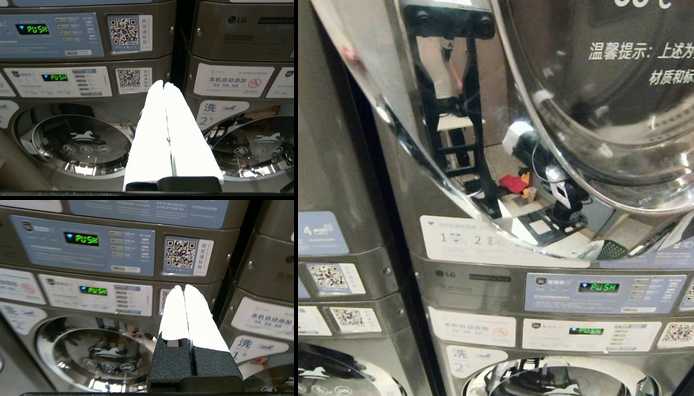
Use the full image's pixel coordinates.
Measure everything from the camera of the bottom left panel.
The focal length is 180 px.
| the control panels at 84,251 longest visible dimension (centimeters) | 29.2 |
